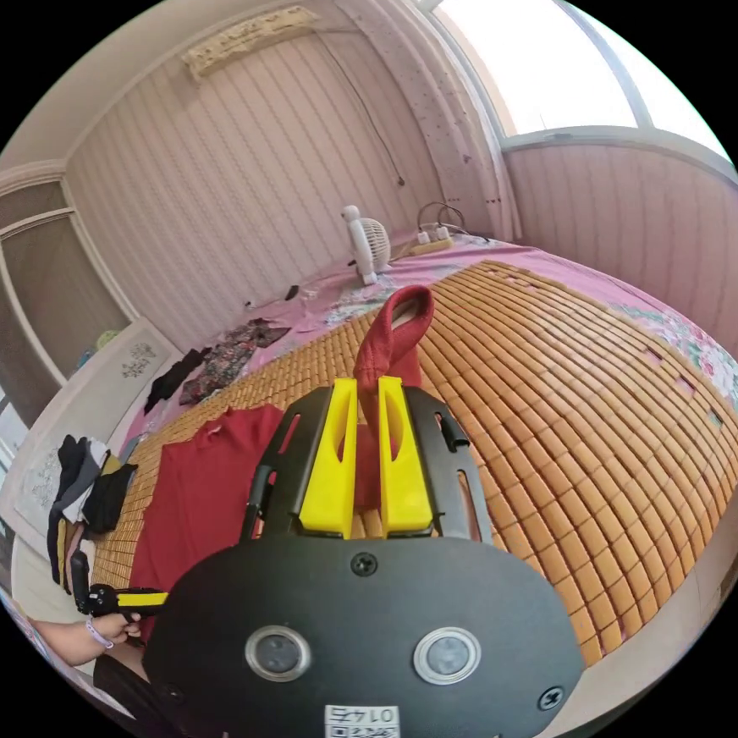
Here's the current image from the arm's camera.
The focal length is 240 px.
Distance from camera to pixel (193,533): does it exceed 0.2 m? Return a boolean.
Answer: true
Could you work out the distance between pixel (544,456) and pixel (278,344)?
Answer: 0.943 m
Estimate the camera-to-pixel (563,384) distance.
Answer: 0.294 m
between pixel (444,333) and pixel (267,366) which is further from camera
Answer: pixel (267,366)
